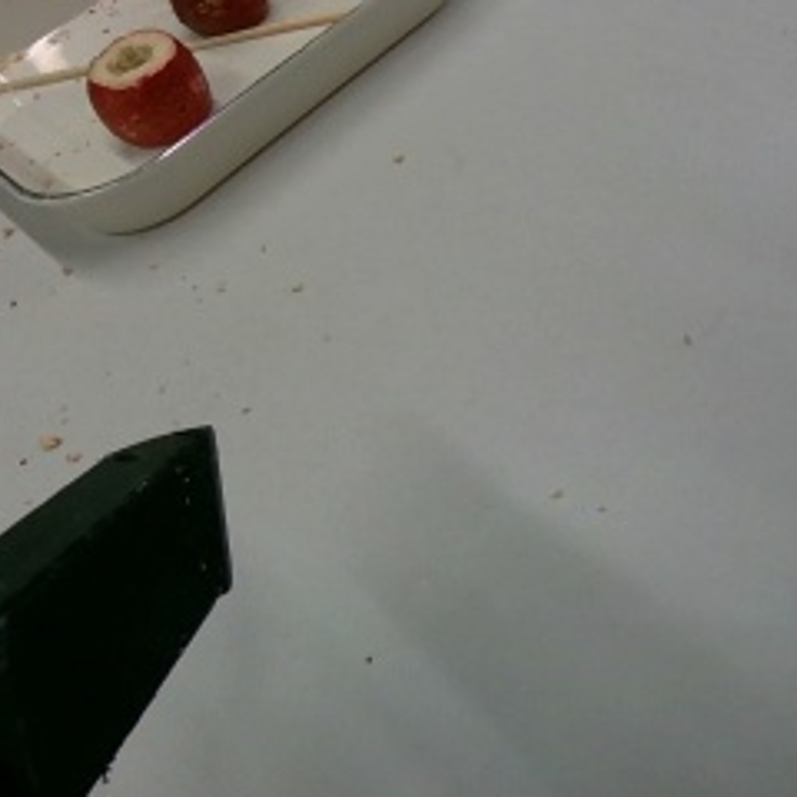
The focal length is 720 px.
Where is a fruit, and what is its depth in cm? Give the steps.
Location: (147, 88)
Edge pixels: (97, 114), (198, 64)
Span in the image = √((198 - 97)² + (114 - 64)²) = 113 px
Physical span ≈ 3.0 cm
Distance from the camera = focal length × physical span / span in the image = 720 × 3.0 / 113 = 19.1 cm
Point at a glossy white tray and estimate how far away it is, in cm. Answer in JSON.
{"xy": [34, 141], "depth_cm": 21.9}
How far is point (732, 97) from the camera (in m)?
0.167
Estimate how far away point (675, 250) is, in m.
0.146
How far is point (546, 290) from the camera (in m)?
0.147
